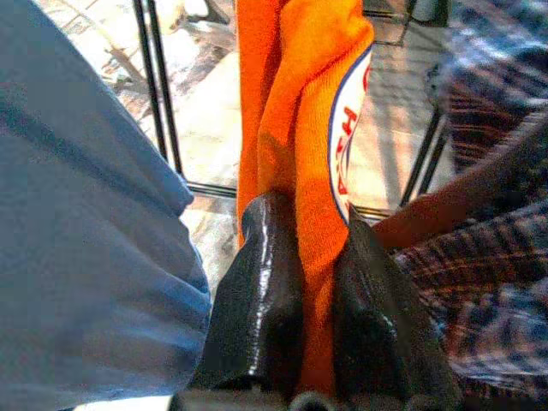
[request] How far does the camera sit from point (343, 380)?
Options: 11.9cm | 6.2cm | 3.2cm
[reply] 6.2cm
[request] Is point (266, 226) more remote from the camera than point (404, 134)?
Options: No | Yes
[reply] No
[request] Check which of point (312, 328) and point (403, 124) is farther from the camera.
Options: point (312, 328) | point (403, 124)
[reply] point (403, 124)
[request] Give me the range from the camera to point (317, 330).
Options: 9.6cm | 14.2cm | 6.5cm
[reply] 6.5cm
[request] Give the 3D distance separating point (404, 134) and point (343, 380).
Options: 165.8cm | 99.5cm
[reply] 99.5cm
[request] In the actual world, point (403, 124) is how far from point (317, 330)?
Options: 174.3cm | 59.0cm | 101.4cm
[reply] 101.4cm
